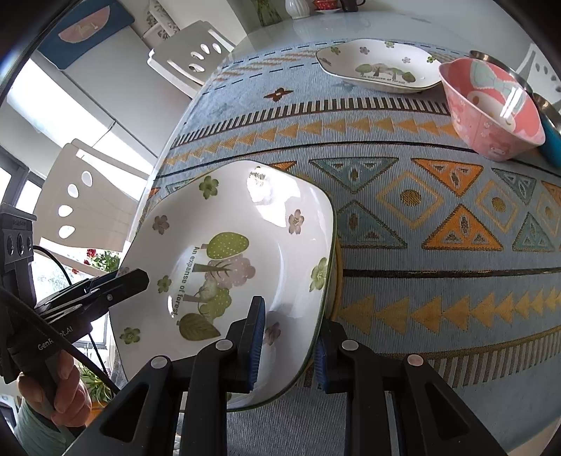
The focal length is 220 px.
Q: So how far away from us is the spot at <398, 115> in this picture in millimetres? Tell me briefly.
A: Looks like 185 mm.
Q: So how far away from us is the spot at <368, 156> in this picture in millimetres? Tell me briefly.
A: Looks like 179 mm.
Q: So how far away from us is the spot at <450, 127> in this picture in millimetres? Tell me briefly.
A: Looks like 159 mm.
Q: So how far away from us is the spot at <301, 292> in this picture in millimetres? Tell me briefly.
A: Looks like 113 mm.
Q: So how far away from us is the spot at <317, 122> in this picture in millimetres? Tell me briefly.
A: Looks like 213 mm.
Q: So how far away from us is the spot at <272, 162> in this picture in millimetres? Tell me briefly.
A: Looks like 212 mm.
